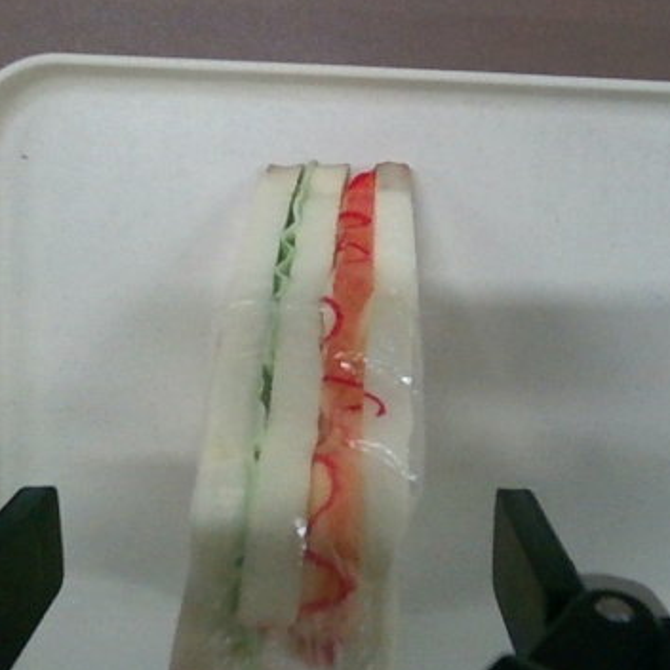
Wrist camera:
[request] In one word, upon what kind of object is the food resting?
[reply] Tray
[request] my fingertips and the sandwich seen at [316, 427]: how far apart? In millimeters, please.
[reply] about 18 millimeters
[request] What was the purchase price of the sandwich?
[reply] The purchase price of the sandwich cannot be determined from the photo.
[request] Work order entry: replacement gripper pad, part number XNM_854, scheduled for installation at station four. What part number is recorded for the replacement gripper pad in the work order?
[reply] The recorded part number is XNM_854.
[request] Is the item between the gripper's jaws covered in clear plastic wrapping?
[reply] Yes, it is.
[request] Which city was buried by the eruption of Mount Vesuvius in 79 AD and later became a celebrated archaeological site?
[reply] The city of Pompeii was buried by the eruption of Mount Vesuvius in 79 AD.
